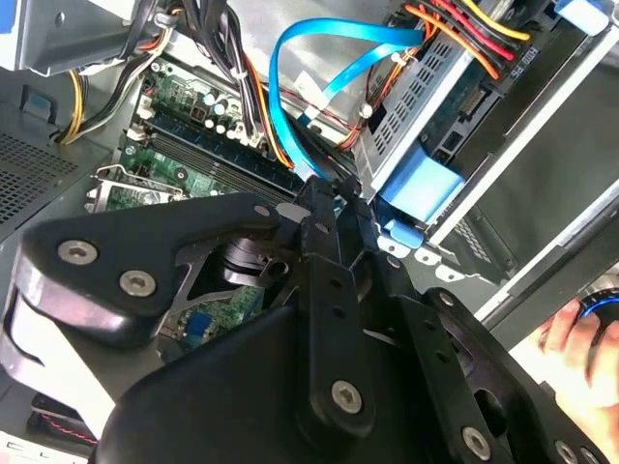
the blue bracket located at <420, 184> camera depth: 6.5in.
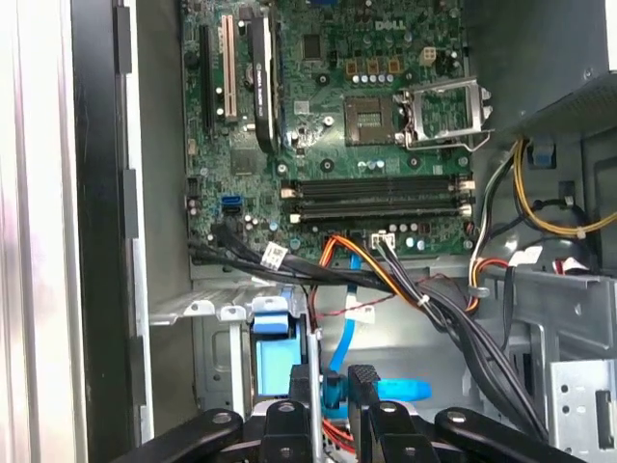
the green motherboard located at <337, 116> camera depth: 13.0in.
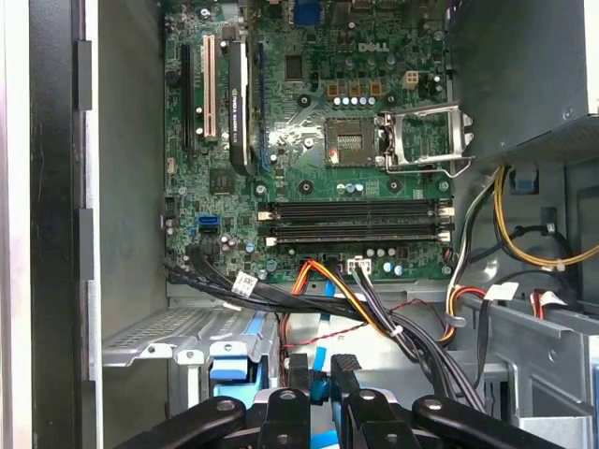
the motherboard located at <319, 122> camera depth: 12.5in.
